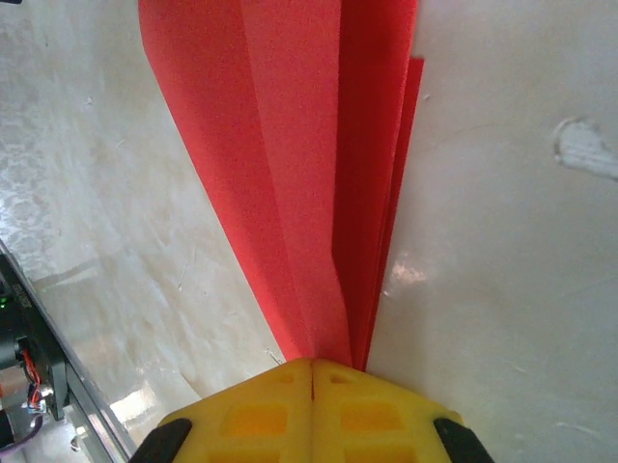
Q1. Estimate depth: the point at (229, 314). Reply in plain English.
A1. Roughly 11.8 cm from the viewpoint.

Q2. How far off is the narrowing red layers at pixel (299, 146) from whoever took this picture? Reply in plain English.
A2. Somewhere near 8.2 cm.

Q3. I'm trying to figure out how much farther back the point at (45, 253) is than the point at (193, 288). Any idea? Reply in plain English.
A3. Around 13.7 cm, I think.

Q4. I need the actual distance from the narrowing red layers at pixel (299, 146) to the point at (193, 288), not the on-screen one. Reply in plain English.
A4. About 7.2 cm, straight-line.

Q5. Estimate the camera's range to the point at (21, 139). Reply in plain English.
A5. That's 25.7 cm.

